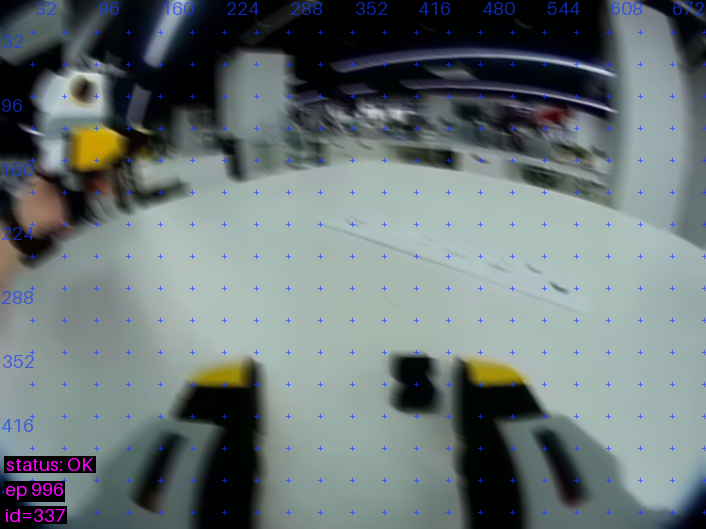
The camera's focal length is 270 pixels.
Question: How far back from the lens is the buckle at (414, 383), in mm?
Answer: 115 mm

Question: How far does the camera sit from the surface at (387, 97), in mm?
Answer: 4551 mm

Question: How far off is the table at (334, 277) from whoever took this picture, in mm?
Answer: 213 mm

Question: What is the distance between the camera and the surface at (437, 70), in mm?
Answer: 4052 mm

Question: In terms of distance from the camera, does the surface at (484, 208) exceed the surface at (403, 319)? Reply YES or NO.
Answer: YES

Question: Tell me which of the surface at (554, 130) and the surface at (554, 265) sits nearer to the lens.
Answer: The surface at (554, 265)

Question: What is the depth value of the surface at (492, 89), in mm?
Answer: 3996 mm

